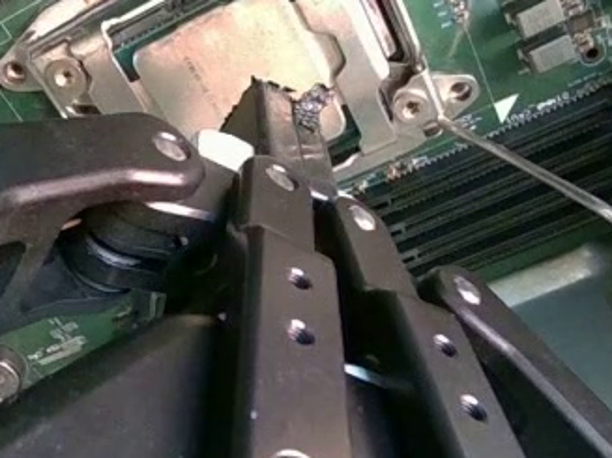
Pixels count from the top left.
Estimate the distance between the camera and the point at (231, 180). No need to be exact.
122 mm.
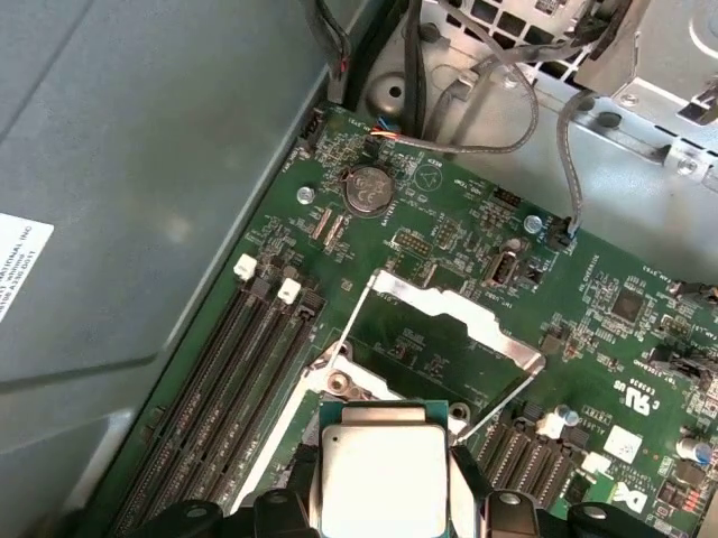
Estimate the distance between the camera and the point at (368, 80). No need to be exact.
220 mm.
